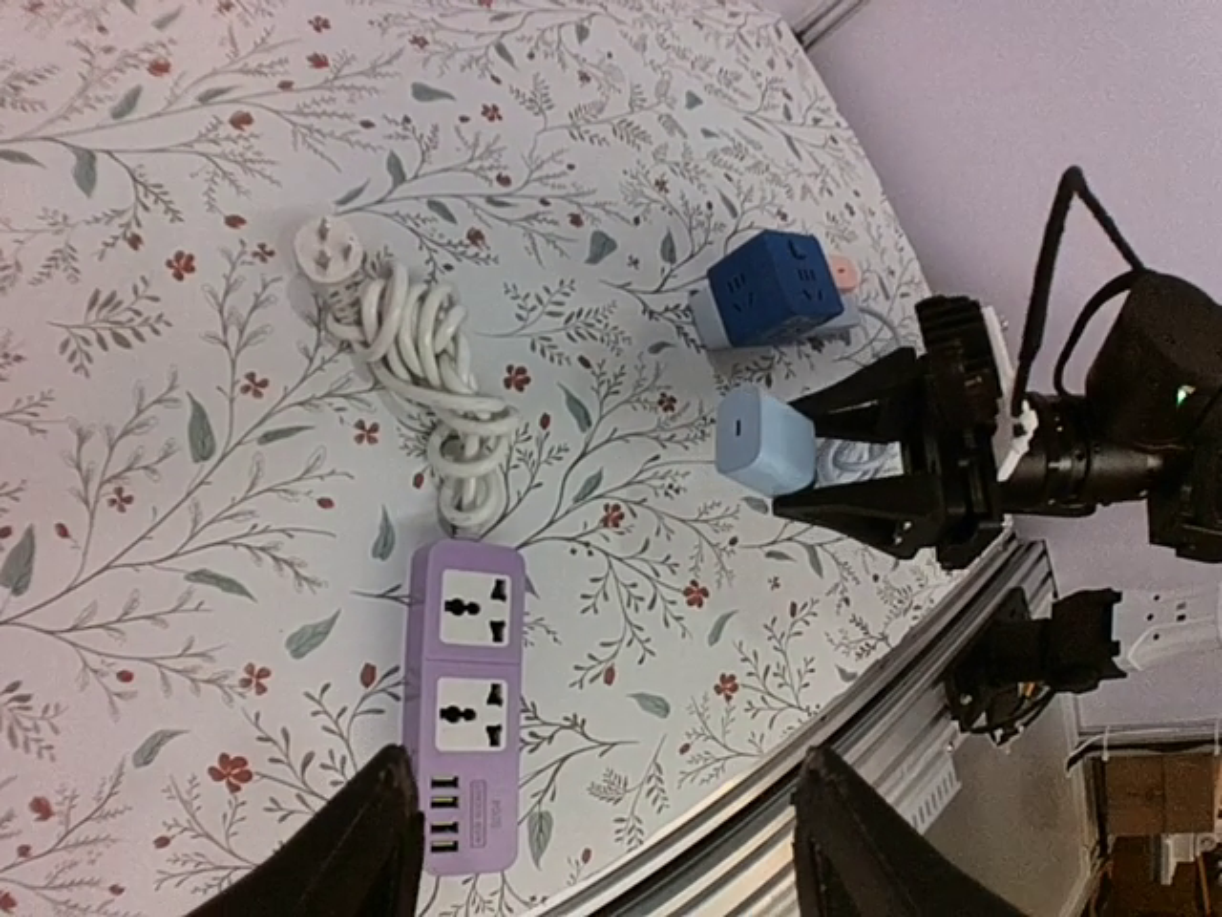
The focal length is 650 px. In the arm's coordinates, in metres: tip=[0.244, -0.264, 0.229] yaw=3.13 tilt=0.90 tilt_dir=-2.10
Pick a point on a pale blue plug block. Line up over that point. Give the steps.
Pale blue plug block: at (766, 440)
Spot straight below the gripper: (352, 687)
Error right in the picture ≈ 0.139 m
Error up in the picture ≈ 0.110 m
Picture right, in the arm's axes = (cos(yaw), sin(yaw)) = (cos(3.13), sin(3.13)) = (-1.000, 0.012)
Picture up, in the arm's axes = (-sin(yaw), cos(yaw)) = (-0.012, -1.000)
Move = error right × picture right + error up × picture up = 0.139 × (-1.000, 0.012) + 0.110 × (-0.012, -1.000) = (-0.140, -0.108) m
New position = tip + move = (0.244, -0.264) + (-0.140, -0.108) = (0.104, -0.372) m
Length of the move = √((-0.140)² + (-0.108)²) = 0.177 m
Lined up already (within 0.02 m)? 0.177 ≥ 0.02, so no
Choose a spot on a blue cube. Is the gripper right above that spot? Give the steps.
Blue cube: at (774, 285)
Spot straight below the gripper: (352, 687)
Error right in the picture ≈ 0.207 m
Error up in the picture ≈ 0.236 m
Picture right, in the arm's axes = (cos(yaw), sin(yaw)) = (cos(3.13), sin(3.13)) = (-1.000, 0.012)
Picture up, in the arm's axes = (-sin(yaw), cos(yaw)) = (-0.012, -1.000)
Move = error right × picture right + error up × picture up = 0.207 × (-1.000, 0.012) + 0.236 × (-0.012, -1.000) = (-0.210, -0.234) m
New position = tip + move = (0.244, -0.264) + (-0.210, -0.234) = (0.034, -0.498) m
Length of the move = √((-0.210)² + (-0.234)²) = 0.314 m
Lined up (within 0.02 m)? 0.314 ≥ 0.02, so no
